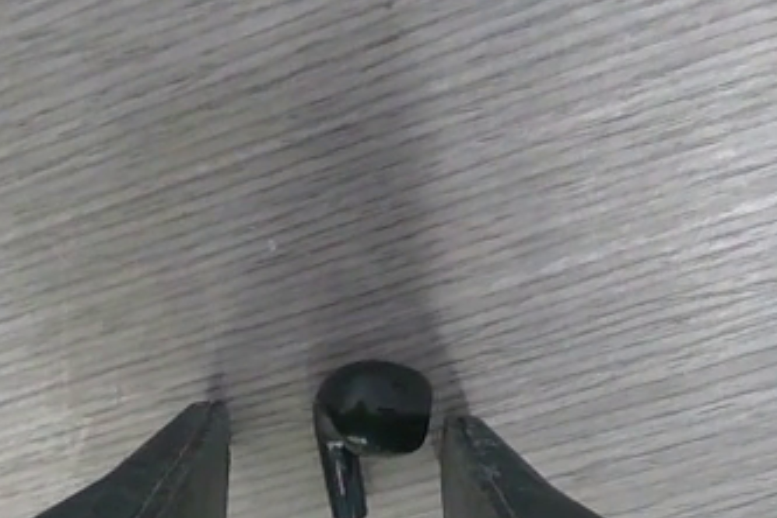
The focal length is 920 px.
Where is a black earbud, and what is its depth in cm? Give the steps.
Location: (374, 404)
Endpoints: (318, 443), (423, 443)
Span in the image = 423 - 318 = 105 px
Real span ~ 1.7 cm
Distance = focal length * real span / span in the image = 920 * 1.7 / 105 = 14.9 cm
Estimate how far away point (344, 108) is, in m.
0.13
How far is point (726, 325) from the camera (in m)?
0.14
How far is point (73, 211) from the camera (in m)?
0.14
